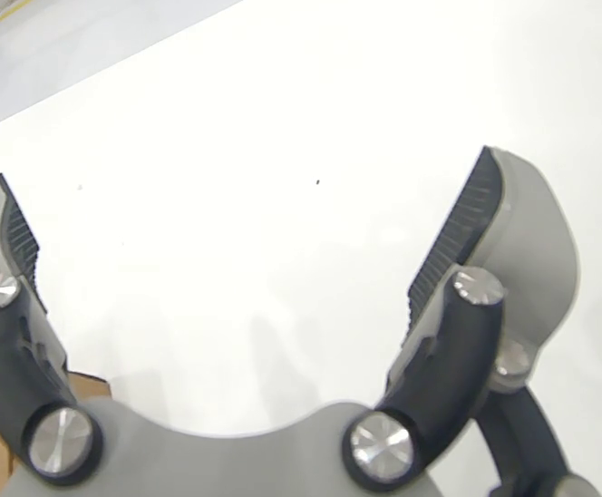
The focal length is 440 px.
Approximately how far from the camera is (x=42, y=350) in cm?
7.9

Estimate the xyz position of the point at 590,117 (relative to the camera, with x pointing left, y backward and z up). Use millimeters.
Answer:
(-160, -261, 73)

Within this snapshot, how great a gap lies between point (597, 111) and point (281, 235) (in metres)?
0.19

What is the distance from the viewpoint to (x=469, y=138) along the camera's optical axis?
11.12 inches

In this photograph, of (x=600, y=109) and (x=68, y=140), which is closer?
(x=600, y=109)

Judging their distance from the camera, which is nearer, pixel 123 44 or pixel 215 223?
pixel 215 223

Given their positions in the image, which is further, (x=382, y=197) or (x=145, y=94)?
(x=145, y=94)

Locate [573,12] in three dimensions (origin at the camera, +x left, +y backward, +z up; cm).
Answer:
(-17.6, -28.7, 15.0)

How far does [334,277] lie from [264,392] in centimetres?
7.6

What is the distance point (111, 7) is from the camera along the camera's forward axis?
212.8 cm

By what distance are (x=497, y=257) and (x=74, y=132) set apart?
0.49 m

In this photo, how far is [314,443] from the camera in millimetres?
65

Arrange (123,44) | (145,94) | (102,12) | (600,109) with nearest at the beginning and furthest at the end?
(600,109), (145,94), (123,44), (102,12)

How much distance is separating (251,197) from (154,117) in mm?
170

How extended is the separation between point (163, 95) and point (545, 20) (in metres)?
0.33

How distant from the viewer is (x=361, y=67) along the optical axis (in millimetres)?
337

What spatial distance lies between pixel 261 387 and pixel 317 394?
0.03m

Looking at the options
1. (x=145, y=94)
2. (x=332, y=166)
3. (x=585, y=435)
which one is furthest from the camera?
(x=145, y=94)

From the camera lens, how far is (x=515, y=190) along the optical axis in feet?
0.32

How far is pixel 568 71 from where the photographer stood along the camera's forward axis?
0.28 metres

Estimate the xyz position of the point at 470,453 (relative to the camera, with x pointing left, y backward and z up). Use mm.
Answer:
(-72, -224, -86)

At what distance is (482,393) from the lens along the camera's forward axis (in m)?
0.08

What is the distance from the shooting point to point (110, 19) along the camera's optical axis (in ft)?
6.75
